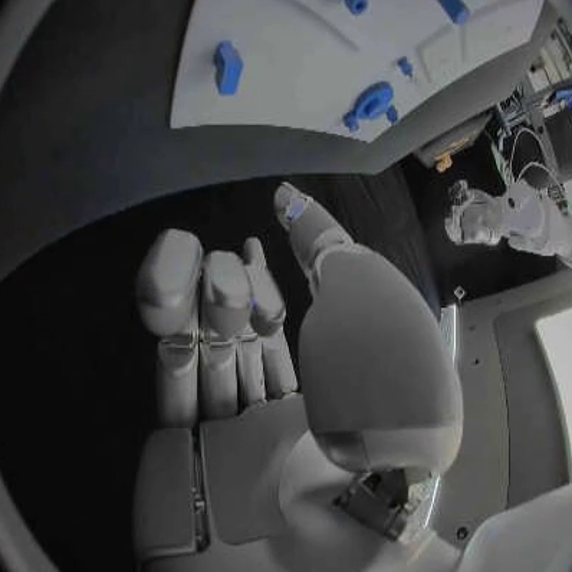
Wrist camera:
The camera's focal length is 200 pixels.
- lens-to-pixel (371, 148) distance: 0.413 metres
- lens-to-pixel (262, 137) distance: 0.219 metres
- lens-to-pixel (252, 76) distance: 0.124 metres
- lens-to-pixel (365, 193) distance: 1.287 metres
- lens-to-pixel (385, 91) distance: 0.179 metres
